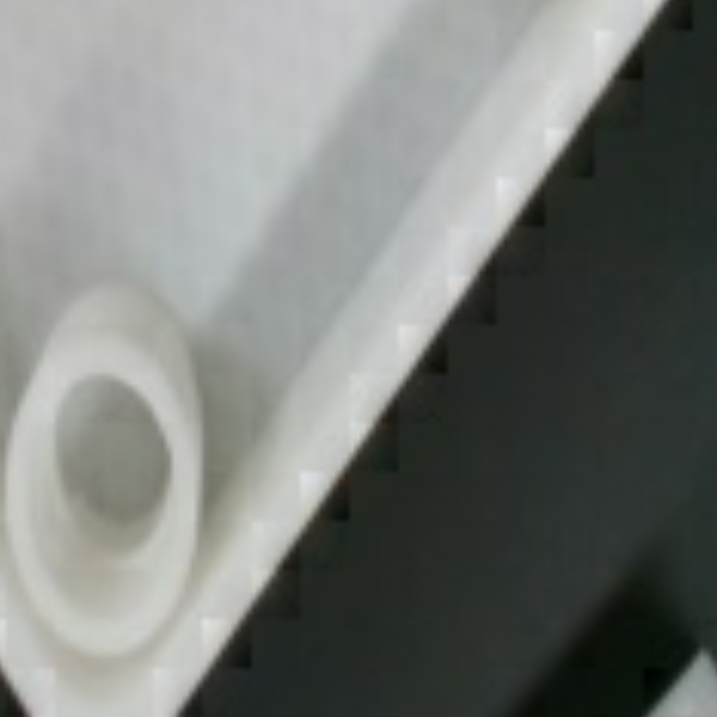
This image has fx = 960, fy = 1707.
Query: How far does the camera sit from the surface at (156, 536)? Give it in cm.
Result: 17.6 centimeters.
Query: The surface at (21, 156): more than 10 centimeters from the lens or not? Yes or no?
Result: Yes.
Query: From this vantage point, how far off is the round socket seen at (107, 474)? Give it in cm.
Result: 18.8 centimeters.
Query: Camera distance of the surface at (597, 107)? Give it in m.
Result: 0.193 meters.
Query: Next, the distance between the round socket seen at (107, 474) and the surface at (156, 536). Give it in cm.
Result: 1.8 centimeters.
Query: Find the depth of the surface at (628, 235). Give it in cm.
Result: 19.7 centimeters.
